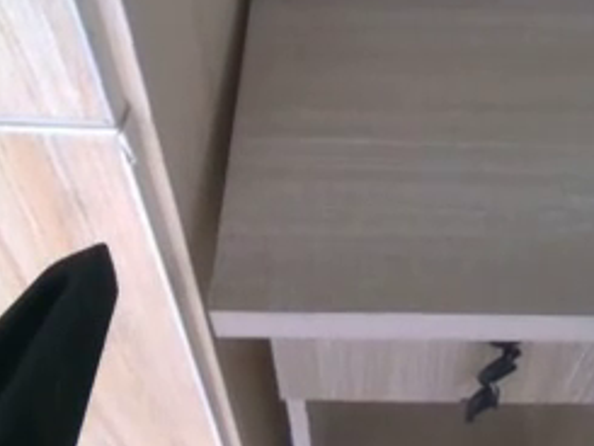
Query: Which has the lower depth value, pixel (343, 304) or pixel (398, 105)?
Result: pixel (343, 304)
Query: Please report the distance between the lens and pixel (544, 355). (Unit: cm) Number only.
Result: 48.7
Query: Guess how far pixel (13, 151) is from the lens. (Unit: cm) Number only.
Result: 39.2
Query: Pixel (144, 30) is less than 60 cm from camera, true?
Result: yes
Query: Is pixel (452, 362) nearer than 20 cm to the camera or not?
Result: no
